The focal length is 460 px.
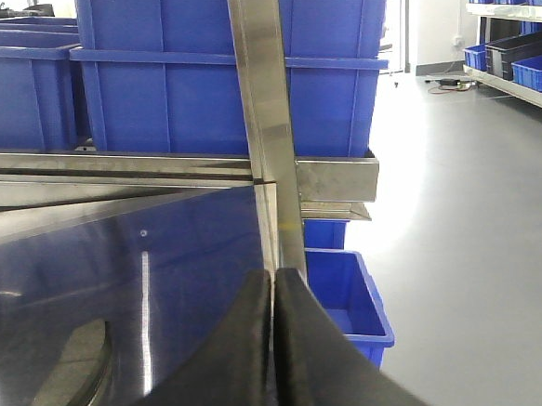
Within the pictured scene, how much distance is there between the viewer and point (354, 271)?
135.6 cm

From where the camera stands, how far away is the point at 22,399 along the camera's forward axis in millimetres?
326

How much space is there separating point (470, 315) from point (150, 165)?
1.475 m

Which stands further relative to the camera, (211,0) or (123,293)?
(211,0)

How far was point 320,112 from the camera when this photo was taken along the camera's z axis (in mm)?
754

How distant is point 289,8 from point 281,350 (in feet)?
2.205

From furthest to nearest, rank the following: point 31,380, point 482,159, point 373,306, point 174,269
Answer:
point 482,159 → point 373,306 → point 174,269 → point 31,380

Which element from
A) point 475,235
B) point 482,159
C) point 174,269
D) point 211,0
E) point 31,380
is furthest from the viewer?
point 482,159

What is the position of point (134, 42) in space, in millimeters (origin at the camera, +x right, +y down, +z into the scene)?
(-205, -242, 685)

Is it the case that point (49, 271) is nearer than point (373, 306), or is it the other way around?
point (49, 271)

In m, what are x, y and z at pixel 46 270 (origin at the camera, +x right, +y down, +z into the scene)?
(-0.239, 0.072, 0.497)

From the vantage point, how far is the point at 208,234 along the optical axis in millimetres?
548

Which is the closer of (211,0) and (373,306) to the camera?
(211,0)

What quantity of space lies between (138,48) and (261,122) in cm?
22.4

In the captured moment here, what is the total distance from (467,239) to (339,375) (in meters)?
2.371

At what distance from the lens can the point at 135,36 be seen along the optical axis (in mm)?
683

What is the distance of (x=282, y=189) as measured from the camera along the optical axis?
68.4 cm

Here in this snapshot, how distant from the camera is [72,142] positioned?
761 mm

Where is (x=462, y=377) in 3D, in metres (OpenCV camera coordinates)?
(0.603, 0.550, 1.479)

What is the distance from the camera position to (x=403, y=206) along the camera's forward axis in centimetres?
263.8

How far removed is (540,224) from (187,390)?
102.59 inches

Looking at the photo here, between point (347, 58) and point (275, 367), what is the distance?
0.677 metres

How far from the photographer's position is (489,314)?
1.742 meters
